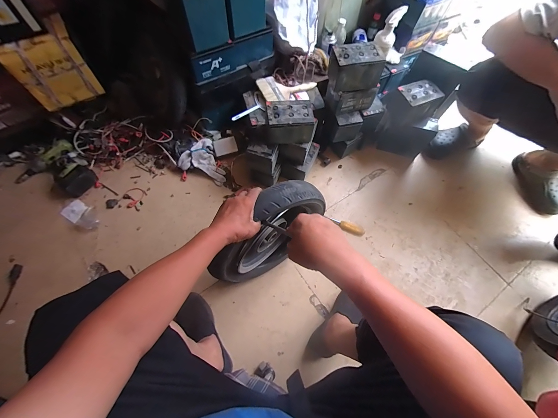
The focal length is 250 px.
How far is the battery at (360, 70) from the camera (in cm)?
83.1
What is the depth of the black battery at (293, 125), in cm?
84.8
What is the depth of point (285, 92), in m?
0.985
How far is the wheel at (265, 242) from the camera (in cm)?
70.6
